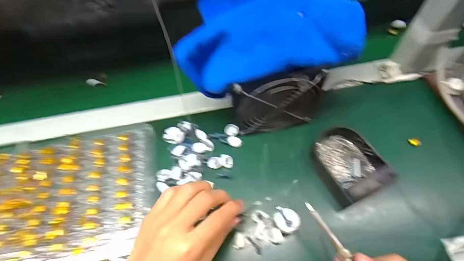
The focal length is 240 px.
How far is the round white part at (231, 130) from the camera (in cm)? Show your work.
Opposite edges: (223, 129), (239, 129)
True size: about 2.4 cm
Size in the image = 239 - 223 = 16 px
Distance from the camera = focal length * true size / size in the image = 240 * 2.4 / 16 = 36.0 cm
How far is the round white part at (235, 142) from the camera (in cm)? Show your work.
Opposite edges: (226, 140), (242, 143)
True size: about 2.5 cm
Size in the image = sqrt((242 - 226)^2 + (143 - 140)^2) = 16 px
Distance from the camera = focal length * true size / size in the image = 240 * 2.5 / 16 = 37.5 cm
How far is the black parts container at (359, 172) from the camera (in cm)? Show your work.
Opposite edges: (323, 131), (372, 194)
True size: about 10.8 cm
Size in the image = sqrt((372 - 323)^2 + (194 - 131)^2) = 80 px
Distance from the camera = focal length * true size / size in the image = 240 * 10.8 / 80 = 32.4 cm
